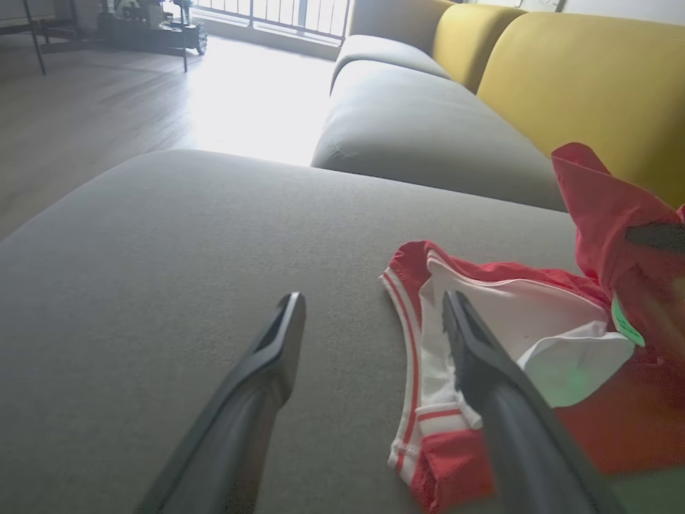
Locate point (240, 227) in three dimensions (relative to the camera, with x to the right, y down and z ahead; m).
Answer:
(-0.092, -0.027, 0.329)

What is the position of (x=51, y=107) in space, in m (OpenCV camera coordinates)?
(-1.193, -0.616, 1.509)

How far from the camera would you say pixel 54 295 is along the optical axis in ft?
0.809

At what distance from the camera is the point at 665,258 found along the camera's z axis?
6.91 inches

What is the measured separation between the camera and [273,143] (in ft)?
5.251

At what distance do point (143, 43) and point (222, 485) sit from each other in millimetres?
3164

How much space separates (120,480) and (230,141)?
154.4 cm

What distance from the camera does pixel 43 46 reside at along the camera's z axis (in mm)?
2210

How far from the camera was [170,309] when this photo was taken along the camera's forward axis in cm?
24.3

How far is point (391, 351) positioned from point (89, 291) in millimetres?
213

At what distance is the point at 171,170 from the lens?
0.415 m

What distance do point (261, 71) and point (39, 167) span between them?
74.53 inches

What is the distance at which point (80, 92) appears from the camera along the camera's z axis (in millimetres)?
1695

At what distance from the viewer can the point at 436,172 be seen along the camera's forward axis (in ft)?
2.167

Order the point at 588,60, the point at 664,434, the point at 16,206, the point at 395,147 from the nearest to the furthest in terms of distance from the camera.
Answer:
the point at 664,434 → the point at 395,147 → the point at 588,60 → the point at 16,206

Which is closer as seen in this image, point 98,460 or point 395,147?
point 98,460

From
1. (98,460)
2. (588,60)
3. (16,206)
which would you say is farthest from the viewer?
(16,206)

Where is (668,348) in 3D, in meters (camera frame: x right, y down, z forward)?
(0.221, 0.062, 0.210)

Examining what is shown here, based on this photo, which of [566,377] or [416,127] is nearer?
[566,377]

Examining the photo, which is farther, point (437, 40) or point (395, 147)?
point (437, 40)

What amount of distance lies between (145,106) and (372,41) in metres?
1.355

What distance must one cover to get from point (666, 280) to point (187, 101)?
6.857 feet

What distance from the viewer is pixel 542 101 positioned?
100.4 centimetres
